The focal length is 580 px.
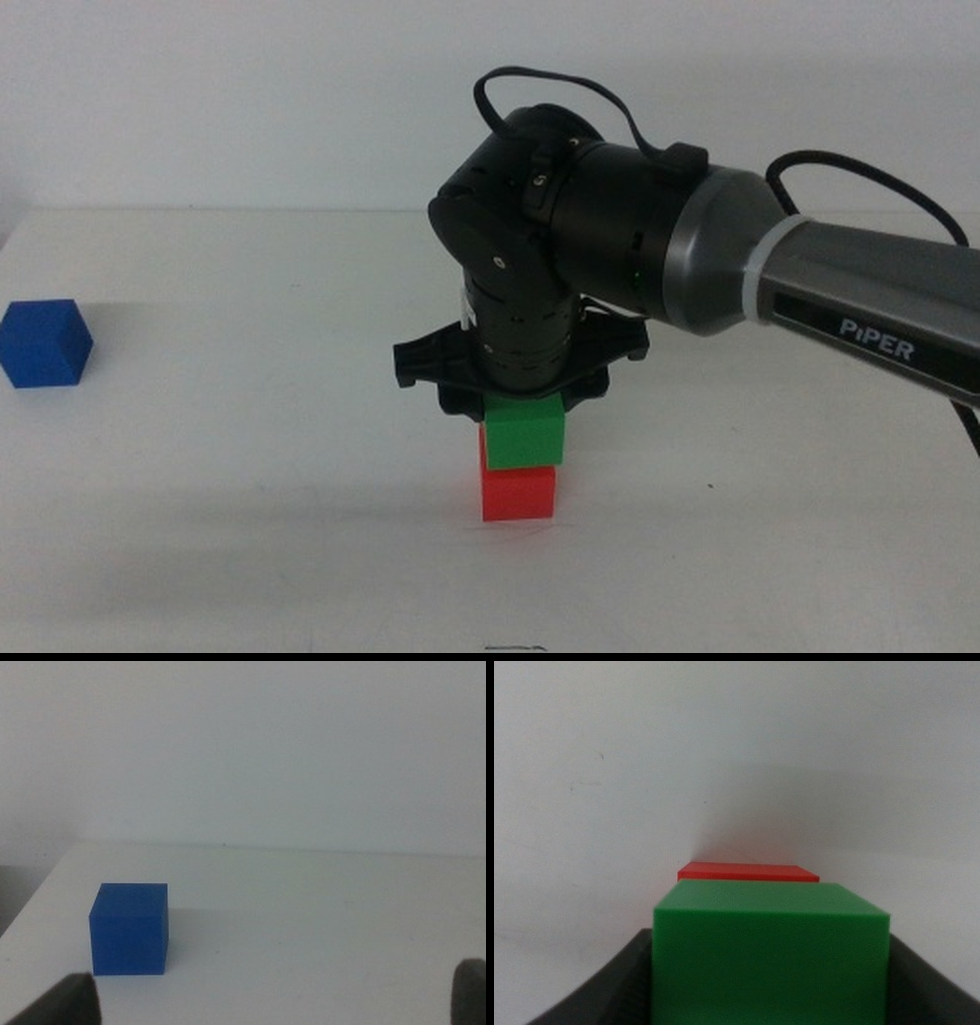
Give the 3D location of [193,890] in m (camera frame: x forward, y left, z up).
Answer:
(0.576, 0.049, -0.047)

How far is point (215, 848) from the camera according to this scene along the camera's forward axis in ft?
2.192

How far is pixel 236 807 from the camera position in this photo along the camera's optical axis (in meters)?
0.641

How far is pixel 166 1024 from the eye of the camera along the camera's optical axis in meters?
0.393

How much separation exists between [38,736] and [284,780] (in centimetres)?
26.3

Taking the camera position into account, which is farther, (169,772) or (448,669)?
(169,772)

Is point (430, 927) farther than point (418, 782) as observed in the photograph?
No

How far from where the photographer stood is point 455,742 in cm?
59.5

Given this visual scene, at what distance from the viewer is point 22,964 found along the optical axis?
0.460 meters

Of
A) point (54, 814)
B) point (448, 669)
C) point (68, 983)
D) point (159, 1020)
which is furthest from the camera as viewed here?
point (54, 814)

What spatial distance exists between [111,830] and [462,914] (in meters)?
0.387

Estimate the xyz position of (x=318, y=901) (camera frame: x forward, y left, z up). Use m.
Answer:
(0.554, -0.072, -0.057)

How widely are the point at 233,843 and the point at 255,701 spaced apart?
0.526ft

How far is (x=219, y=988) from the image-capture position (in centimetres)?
43.0

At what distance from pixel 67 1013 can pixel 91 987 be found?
0.013m

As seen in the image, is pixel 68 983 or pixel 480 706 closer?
pixel 68 983

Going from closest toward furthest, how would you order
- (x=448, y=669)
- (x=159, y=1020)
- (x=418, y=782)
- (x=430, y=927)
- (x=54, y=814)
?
(x=159, y=1020)
(x=430, y=927)
(x=448, y=669)
(x=418, y=782)
(x=54, y=814)

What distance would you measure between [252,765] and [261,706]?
0.205ft

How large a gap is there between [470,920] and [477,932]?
0.021 metres

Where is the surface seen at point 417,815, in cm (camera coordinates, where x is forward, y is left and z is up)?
(62.9, -19.1, 3.0)

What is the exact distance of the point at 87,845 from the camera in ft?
2.223

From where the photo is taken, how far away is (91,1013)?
4.42 inches

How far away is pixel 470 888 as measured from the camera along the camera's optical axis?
0.580m
